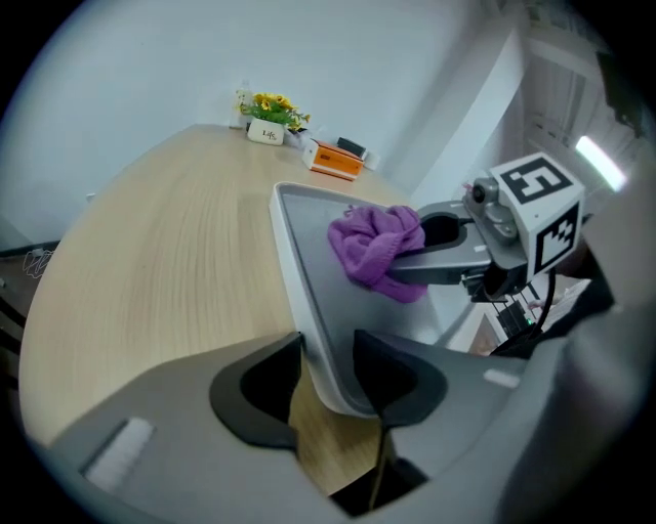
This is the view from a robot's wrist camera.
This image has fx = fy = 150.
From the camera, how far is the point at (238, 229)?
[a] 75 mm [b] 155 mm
b

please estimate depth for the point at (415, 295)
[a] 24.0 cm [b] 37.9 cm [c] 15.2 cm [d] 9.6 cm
c

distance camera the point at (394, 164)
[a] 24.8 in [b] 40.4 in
b

